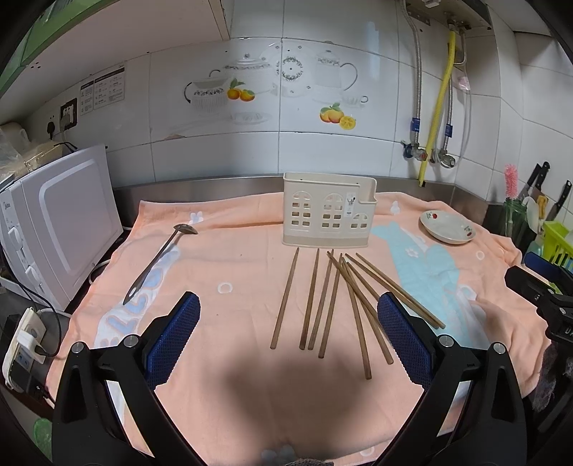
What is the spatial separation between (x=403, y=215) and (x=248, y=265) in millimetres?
481

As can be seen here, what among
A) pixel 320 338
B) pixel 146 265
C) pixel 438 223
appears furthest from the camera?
pixel 438 223

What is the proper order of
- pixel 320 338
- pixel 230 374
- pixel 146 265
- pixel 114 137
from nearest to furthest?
pixel 230 374
pixel 320 338
pixel 146 265
pixel 114 137

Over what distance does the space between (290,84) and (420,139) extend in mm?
421

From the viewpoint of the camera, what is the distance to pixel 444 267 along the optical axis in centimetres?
39.9

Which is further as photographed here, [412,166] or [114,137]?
[412,166]

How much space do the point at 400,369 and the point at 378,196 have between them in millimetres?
472

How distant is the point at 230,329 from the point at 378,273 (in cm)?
28.1

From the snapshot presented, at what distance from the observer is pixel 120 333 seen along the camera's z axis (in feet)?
0.757

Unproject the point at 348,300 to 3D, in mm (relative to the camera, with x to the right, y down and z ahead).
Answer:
(96, 109, 331)

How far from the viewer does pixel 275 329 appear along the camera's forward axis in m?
0.280

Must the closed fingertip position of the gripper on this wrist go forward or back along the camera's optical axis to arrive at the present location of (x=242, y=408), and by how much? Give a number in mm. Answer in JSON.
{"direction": "forward", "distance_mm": 46}

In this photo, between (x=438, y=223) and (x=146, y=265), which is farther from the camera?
(x=438, y=223)

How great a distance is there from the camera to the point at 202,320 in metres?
0.282

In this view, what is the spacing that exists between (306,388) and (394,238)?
42.2cm

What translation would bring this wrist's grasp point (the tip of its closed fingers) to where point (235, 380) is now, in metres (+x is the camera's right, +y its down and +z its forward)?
(-0.061, 0.137, 0.077)

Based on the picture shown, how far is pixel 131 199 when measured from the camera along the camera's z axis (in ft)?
1.573

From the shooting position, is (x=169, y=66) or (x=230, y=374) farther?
(x=169, y=66)

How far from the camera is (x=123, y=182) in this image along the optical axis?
1.560ft

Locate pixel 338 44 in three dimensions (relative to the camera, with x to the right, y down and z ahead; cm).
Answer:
(12.6, -47.1, 39.6)

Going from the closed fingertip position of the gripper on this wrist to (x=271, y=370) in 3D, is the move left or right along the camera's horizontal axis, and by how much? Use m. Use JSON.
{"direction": "left", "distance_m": 0.020}

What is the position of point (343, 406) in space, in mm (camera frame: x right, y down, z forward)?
(60, 192, 181)

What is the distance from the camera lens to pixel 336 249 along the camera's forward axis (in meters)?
0.460

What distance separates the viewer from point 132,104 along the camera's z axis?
38.2cm

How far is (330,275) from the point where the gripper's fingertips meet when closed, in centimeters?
26.6

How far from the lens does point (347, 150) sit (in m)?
0.545

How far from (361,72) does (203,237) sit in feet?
1.874
